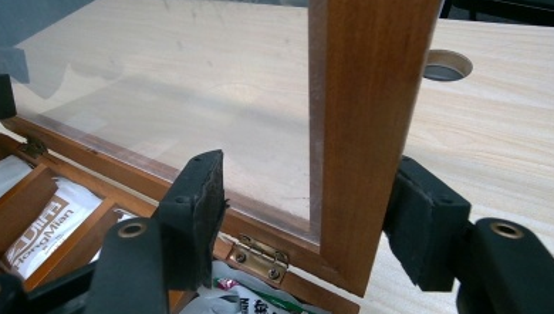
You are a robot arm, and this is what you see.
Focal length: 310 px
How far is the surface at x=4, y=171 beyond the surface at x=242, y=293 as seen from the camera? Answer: by 0.069 m
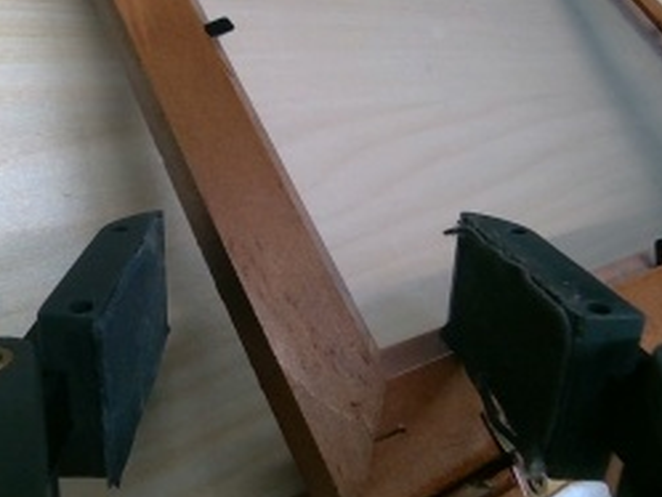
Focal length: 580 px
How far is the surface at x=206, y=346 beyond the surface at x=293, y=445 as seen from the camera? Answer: by 0.039 m
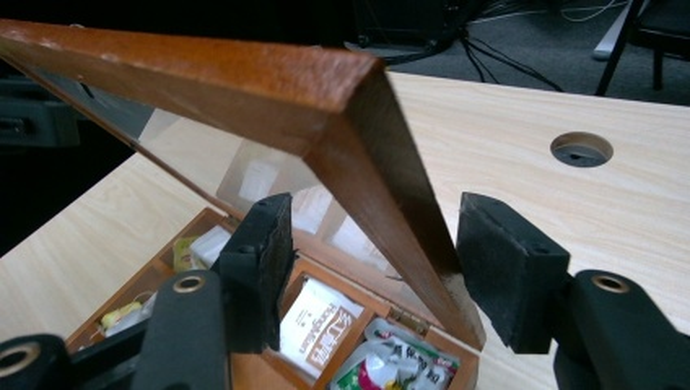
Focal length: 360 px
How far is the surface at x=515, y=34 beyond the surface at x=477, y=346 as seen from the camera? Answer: by 1.430 m
